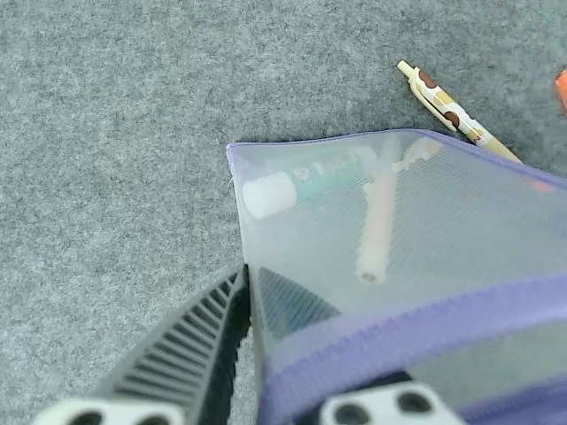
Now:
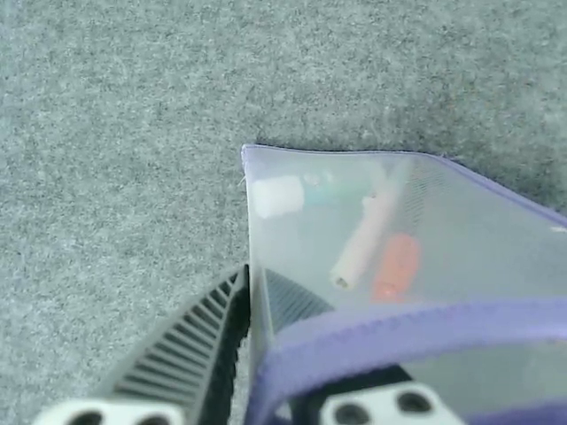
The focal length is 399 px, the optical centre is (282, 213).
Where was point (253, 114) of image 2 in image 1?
[214, 118]
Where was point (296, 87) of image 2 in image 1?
[255, 86]
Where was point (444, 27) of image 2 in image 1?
[402, 13]
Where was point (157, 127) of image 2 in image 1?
[115, 138]
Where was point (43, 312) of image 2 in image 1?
[19, 337]
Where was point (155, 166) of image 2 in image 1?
[118, 180]
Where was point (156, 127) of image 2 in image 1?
[114, 139]
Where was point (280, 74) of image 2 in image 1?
[238, 74]
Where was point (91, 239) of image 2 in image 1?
[60, 259]
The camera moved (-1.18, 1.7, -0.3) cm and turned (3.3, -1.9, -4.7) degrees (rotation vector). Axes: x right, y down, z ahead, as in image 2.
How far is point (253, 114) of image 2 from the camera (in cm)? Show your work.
Match in image 1: (214, 118)
Lens distortion: small
Without the rotation = (214, 118) rotated by (-3.3, 1.9, 4.7) degrees = (235, 138)
Disparity in y = 138 - 114 = 24 px
Pixels from centre = 138 - 213 = -75 px
Depth = (focal length · move down - pixels from centre · move ahead) / disparity = (399 · 1.7 - (-75) · (-0.3)) / 24 = (678.3 - 22.5) / 24 = 655.8 / 24 = 27.3 cm
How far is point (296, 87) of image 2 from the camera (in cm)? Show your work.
Match in image 1: (255, 86)
Lens distortion: small
Without the rotation = (255, 86) rotated by (-3.3, 1.9, 4.7) degrees = (278, 110)
Disparity in y = 110 - 87 = 23 px
Pixels from centre = 110 - 213 = -103 px
Depth = (focal length · move down - pixels from centre · move ahead) / disparity = (399 · 1.7 - (-103) · (-0.3)) / 23 = (678.3 - 30.9) / 23 = 647.4 / 23 = 28.1 cm
